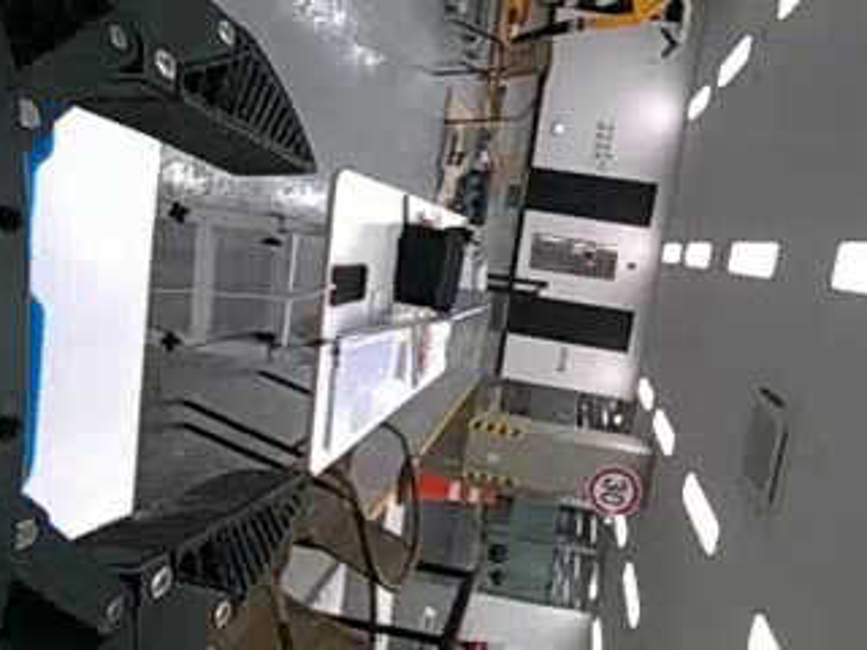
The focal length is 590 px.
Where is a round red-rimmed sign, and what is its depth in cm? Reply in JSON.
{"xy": [613, 486], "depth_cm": 534.3}
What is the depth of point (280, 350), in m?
1.197
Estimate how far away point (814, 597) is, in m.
3.150
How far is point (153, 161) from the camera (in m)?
0.516
